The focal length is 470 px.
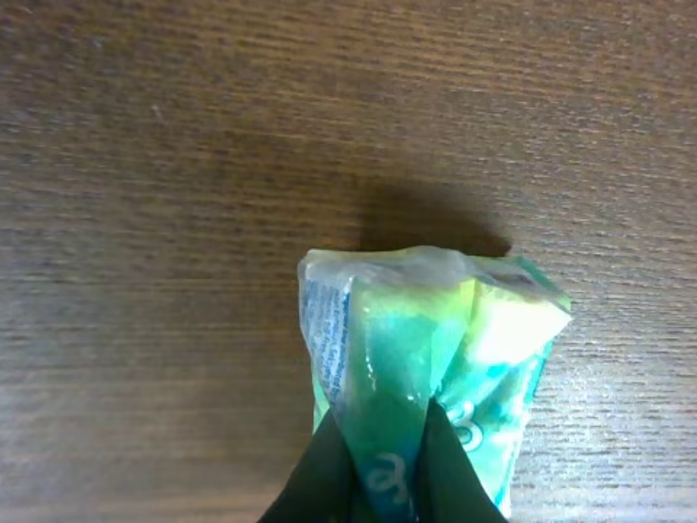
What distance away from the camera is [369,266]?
3.11 inches

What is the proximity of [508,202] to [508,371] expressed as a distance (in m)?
0.036

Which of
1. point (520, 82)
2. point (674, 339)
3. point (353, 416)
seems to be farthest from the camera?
point (674, 339)

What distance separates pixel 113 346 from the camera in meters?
0.102

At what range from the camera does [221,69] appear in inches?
3.49

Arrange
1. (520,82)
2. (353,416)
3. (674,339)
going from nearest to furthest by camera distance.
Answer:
1. (353,416)
2. (520,82)
3. (674,339)

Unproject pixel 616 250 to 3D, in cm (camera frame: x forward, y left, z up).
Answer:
(10.6, -6.3, 0.3)

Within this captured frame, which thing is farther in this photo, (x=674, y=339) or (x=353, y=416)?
(x=674, y=339)

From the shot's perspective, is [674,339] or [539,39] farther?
[674,339]

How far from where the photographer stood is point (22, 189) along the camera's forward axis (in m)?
0.092

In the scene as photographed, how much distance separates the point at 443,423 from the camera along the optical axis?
0.082 m

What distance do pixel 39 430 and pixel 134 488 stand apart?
0.024 m

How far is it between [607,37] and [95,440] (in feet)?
0.459

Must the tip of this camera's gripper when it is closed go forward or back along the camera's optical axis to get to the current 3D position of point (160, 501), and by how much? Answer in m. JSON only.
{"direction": "forward", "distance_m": 0.019}

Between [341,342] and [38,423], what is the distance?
0.076 m

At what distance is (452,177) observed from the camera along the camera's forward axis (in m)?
0.098

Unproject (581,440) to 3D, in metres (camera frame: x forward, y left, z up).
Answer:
(0.120, -0.062, -0.048)

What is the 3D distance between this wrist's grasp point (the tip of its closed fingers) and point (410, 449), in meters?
0.022

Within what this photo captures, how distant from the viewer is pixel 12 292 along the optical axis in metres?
0.097

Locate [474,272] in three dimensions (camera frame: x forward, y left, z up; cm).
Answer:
(8.7, -2.4, -0.2)

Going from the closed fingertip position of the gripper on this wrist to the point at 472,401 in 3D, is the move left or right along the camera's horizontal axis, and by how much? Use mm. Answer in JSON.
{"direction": "right", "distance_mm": 18}

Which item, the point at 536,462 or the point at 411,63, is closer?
the point at 411,63

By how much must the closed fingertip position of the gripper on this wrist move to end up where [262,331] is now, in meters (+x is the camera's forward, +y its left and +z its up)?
(0.009, 0.025, 0.019)

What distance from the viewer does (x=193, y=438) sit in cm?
11.0

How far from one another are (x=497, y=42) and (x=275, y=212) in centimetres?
5.6

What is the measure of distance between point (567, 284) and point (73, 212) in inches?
4.18

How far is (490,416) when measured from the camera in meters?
0.091
